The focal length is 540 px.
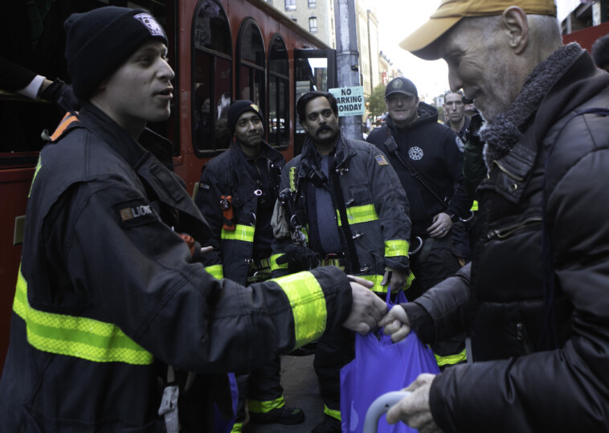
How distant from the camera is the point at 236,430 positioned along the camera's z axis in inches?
148

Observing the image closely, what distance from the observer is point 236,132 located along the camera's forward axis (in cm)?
470

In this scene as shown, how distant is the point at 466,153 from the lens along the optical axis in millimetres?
3879

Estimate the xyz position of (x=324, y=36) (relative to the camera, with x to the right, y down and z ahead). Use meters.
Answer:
(2.42, -21.26, 63.47)

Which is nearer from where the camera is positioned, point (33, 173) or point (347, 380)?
point (347, 380)

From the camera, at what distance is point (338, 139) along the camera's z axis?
158 inches

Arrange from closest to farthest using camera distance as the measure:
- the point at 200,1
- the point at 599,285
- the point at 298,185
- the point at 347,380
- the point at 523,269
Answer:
the point at 599,285 → the point at 523,269 → the point at 347,380 → the point at 298,185 → the point at 200,1

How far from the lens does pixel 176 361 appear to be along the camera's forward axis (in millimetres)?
1448

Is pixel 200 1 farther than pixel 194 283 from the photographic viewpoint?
Yes

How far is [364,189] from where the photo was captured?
3.83 m

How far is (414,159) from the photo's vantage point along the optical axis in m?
4.59

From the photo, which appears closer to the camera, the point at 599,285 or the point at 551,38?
the point at 599,285

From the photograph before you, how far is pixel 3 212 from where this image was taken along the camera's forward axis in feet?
9.40

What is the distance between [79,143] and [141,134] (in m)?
0.40

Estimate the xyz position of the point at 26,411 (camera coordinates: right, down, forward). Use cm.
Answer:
(-80, 56, 155)

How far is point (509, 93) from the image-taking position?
1612mm

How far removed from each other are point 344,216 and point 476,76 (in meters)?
2.21

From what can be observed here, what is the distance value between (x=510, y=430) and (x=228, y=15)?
17.9 feet

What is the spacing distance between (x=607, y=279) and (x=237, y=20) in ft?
18.4

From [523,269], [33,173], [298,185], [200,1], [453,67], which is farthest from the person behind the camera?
[200,1]

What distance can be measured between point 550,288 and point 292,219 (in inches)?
108

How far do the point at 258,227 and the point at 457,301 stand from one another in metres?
2.65

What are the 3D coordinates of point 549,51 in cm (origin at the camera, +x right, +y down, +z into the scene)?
(71, -48, 156)
